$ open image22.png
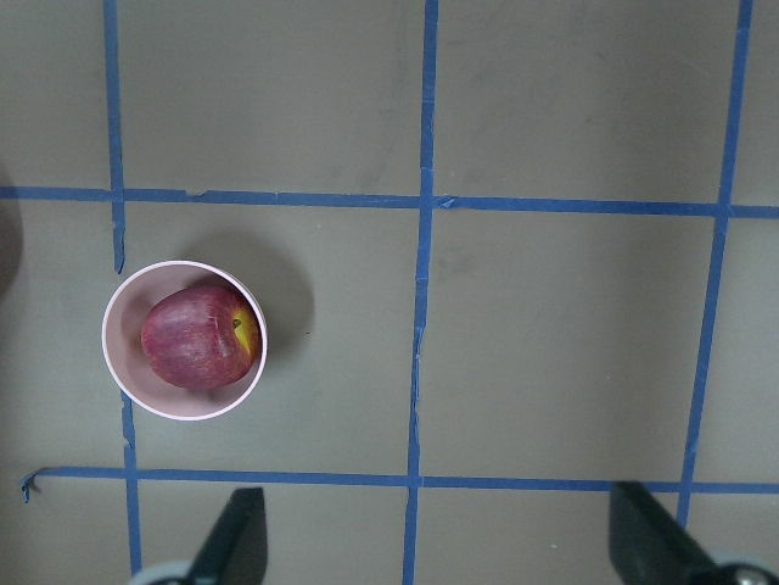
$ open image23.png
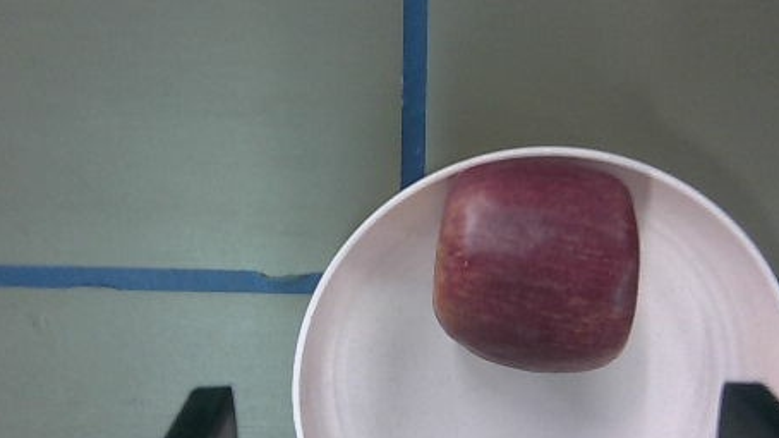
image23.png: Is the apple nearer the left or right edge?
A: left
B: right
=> B
